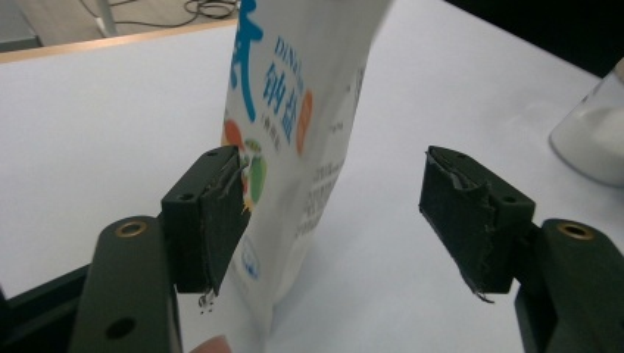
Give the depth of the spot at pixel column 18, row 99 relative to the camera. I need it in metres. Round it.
0.23 metres.
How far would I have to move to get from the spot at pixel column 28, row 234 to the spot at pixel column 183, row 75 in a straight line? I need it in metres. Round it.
Just about 0.17 metres.
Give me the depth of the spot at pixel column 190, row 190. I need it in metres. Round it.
It's about 0.07 metres away.
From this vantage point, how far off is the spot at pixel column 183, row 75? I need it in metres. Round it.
Depth: 0.28 metres.
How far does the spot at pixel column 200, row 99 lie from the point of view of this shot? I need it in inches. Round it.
Approximately 10 inches.
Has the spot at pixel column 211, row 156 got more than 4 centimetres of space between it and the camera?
Yes.
